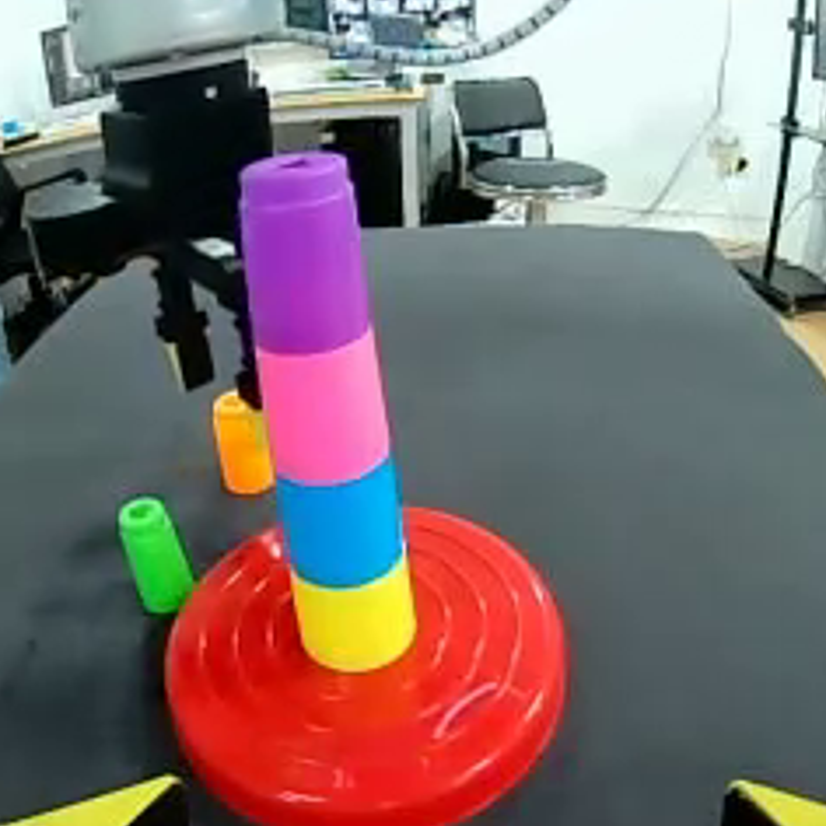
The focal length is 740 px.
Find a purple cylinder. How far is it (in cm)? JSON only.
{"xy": [302, 281], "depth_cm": 19.4}
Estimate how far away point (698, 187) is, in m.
2.54
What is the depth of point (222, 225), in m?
0.30
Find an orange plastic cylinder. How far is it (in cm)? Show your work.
Pixel: (243, 435)
Edge pixels: (233, 390), (249, 493)
Apparent size = sqrt((249 - 233)^2 + (493 - 390)^2) = 104 px
True size: about 6.0 cm
Distance = focal length * true size / apparent size = 740 * 6.0 / 104 = 42.7 cm
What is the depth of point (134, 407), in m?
0.50
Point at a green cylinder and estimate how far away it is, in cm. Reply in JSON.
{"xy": [148, 533], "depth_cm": 31.7}
